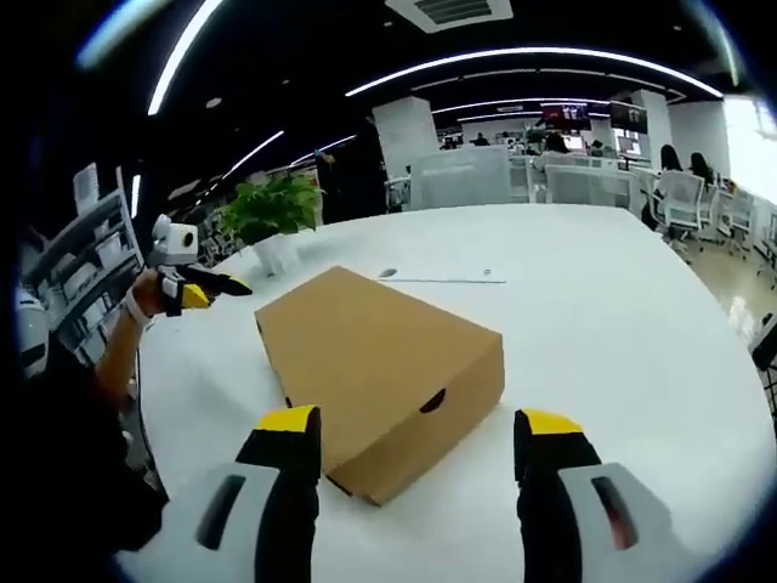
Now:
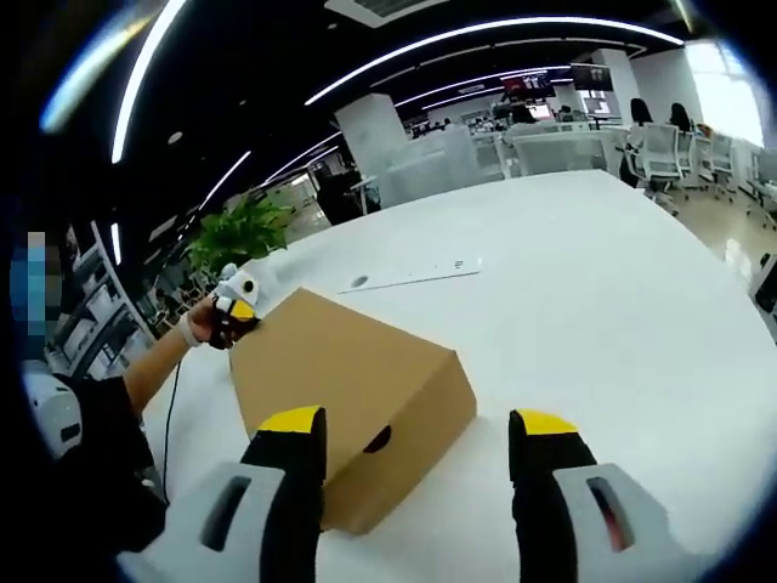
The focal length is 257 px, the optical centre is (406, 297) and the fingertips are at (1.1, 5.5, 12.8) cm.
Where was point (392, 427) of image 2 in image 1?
[446, 391]
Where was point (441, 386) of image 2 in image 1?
[488, 363]
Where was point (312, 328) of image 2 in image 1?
[355, 302]
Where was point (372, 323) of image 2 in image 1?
[419, 304]
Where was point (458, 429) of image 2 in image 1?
[487, 409]
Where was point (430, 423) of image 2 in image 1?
[471, 395]
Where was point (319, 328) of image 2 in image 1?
[364, 303]
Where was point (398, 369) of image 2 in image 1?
[451, 344]
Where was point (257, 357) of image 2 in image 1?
[291, 321]
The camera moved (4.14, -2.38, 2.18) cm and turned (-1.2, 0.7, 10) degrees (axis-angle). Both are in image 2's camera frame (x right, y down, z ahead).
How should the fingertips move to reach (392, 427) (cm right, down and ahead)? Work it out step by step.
In image 1: (446, 391)
Lens distortion: small
With the camera's turn undone = (446, 391) rotated by (1.2, -0.7, -10) degrees = (458, 377)
Parallax in x = 458 - 392 = 66 px
Pixels from centre = 458 - 406 = 52 px
Depth = (focal length * move right - pixels from centre * move ahead) / parallax = (257 * 4.14 - 52 * 2.18) / 66 = (1063.98 - 113.36) / 66 = 950.62 / 66 = 14.4 cm
Right of the camera ≈ -0.8 cm
Down from the camera ≈ 8.1 cm
Offset = (right, down, depth) - fingertips = (-0.8, 8.1, 14.4) - (1.1, 5.5, 12.8) = (-1.9, 2.6, 1.6) cm
Would the fingertips close on that exact spot? no
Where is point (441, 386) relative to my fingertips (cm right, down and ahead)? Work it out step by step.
In image 1: (488, 363)
Lens distortion: small
With the camera's turn undone = (488, 363) rotated by (1.2, -0.7, -10) degrees = (494, 342)
Parallax in x = 494 - 441 = 53 px
Pixels from centre = 494 - 406 = 88 px
Depth = (focal length * move right - pixels from centre * move ahead) / parallax = (257 * 4.14 - 88 * 2.18) / 53 = (1063.98 - 191.84) / 53 = 872.14 / 53 = 16.5 cm
Right of the camera ≈ 2.3 cm
Down from the camera ≈ 6.0 cm
Offset = (right, down, depth) - fingertips = (2.3, 6.0, 16.5) - (1.1, 5.5, 12.8) = (1.2, 0.5, 3.7) cm
Would the fingertips close on that exact spot? no
